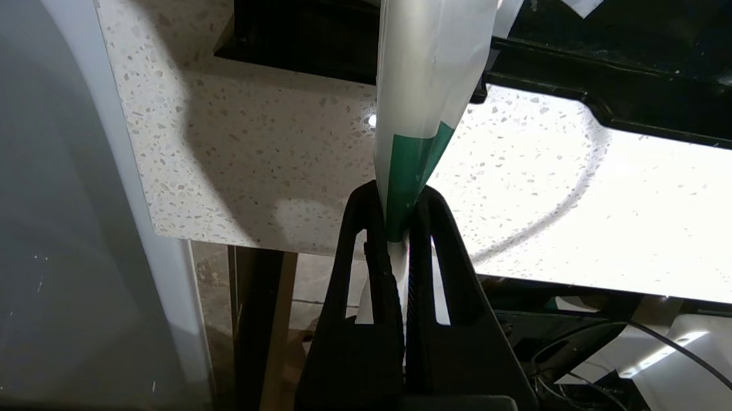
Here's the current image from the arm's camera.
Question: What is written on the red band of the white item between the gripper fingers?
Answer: The band on the white item is green, not red, and no writing can be made out on it.

Question: Estimate how far from the lens the spot at pixel <671, 241> is. Report lengths in cm.
Answer: Around 28.2 cm.

Question: What is the distance between the counter at <257, 165> and the spot at pixel <696, 63>, measured point to point (cm)?
Answer: About 20.6 cm apart.

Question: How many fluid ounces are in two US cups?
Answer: 16 fluid ounces

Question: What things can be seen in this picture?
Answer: Black gripper fingers, a white-and-green item, a speckled countertop, black objects, a cable

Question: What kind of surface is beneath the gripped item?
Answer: A pale, speckled stone-like countertop

Question: The spot at pixel <149, 144> and the point at <427, 70>: distance (cm)?
Answer: Straight line: 18.0 cm.

Question: Need to know how much deeper the counter at <257, 165> is than the point at <427, 70>. Report lengths in cm.
Answer: Something like 13.9 cm.

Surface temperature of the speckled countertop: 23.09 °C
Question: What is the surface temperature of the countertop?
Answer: The countertop's surface temperature is 23.09 °C.

